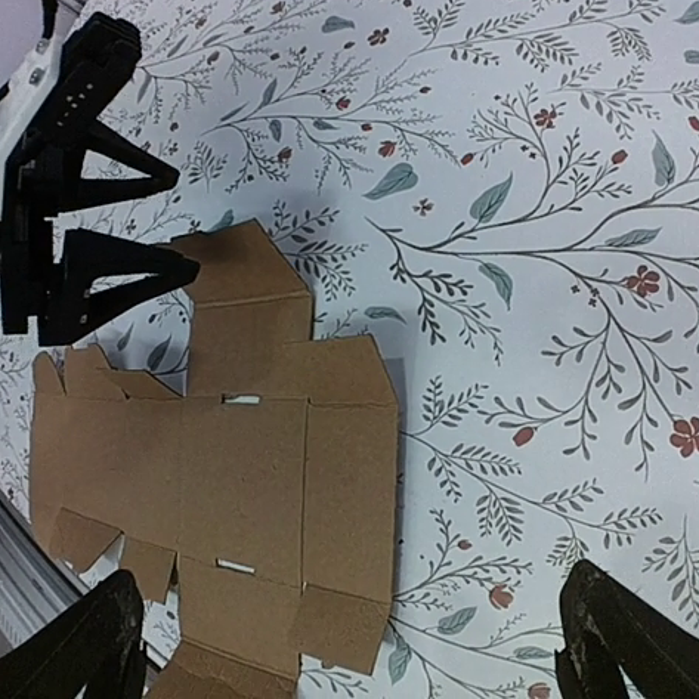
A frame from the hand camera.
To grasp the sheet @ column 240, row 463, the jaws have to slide left.
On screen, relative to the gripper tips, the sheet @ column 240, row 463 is higher.
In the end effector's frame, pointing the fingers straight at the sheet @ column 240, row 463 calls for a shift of 2.5 inches to the left and 4.1 inches down.
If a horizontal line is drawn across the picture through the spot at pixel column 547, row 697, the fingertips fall above it.
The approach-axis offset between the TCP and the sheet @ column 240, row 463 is 7.0 inches.
